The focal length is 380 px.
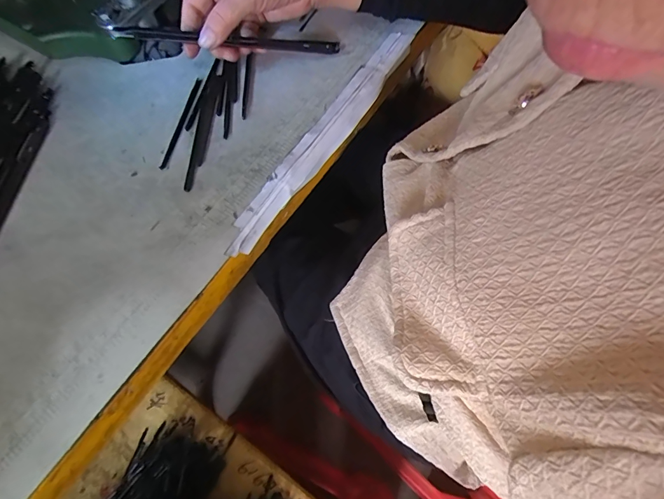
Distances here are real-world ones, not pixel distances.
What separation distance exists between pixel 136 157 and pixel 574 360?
0.323 m

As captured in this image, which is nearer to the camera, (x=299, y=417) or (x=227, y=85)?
(x=227, y=85)

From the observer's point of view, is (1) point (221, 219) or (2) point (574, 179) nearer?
(2) point (574, 179)

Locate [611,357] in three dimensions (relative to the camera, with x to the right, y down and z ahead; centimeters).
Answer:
(8.9, 3.4, 12.2)

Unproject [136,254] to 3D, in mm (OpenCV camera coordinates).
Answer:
(-143, 3, 281)

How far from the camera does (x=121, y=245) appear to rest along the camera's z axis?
285mm

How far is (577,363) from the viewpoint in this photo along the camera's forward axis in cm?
13.3

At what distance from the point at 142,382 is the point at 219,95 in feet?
0.807

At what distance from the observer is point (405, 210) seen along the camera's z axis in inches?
9.91

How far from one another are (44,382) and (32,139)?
0.639 feet

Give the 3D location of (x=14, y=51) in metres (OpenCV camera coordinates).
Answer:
(-0.291, -0.181, 0.352)

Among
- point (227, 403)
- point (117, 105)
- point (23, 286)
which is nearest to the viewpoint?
point (23, 286)

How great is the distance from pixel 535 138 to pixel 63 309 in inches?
12.08

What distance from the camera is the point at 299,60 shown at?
0.363 metres

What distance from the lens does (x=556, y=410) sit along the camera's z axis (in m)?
0.130

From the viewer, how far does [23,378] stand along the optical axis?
0.812 ft

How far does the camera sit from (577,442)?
123mm

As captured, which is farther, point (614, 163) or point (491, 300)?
point (491, 300)

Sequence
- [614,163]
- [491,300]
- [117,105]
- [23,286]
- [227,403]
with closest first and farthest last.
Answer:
[614,163] → [491,300] → [23,286] → [117,105] → [227,403]

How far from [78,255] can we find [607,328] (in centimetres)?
31.6

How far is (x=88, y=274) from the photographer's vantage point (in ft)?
0.899

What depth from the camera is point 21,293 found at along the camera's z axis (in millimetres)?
269

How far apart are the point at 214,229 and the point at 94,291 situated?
92mm
